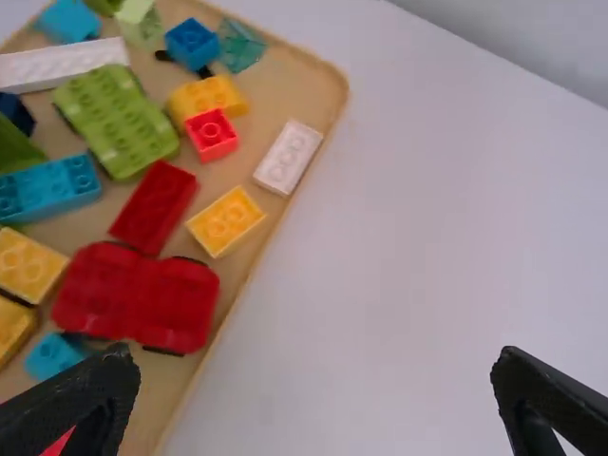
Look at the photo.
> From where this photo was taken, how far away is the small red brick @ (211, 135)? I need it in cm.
Roughly 29.4 cm from the viewpoint.
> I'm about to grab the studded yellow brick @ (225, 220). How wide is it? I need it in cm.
roughly 3.3 cm
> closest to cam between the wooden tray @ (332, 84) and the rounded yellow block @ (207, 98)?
The rounded yellow block, I think.
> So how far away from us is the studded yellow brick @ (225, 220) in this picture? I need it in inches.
Somewhere near 10.3 in.
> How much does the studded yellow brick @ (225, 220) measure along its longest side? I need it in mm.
It comes to about 48 mm.
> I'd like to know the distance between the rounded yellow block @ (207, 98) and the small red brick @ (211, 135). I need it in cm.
Straight line: 3.1 cm.
